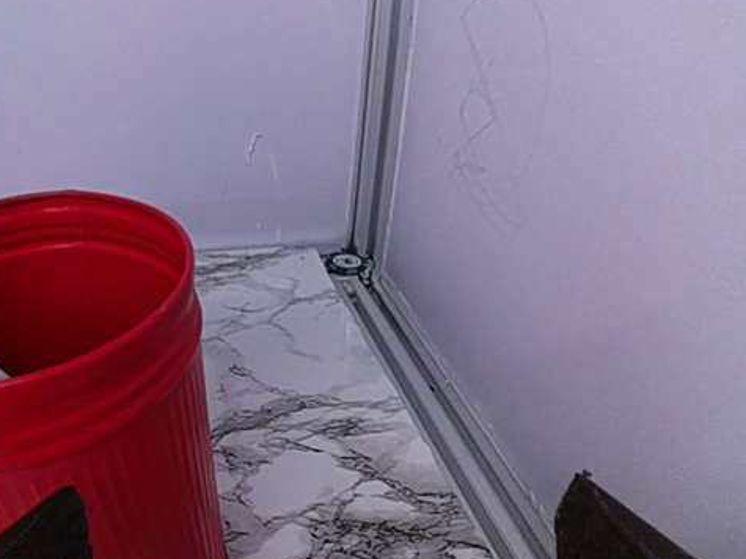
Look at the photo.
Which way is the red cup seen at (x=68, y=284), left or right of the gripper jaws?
left
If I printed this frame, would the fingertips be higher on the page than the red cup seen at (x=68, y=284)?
no
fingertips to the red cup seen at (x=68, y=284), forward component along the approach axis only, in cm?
10.5cm
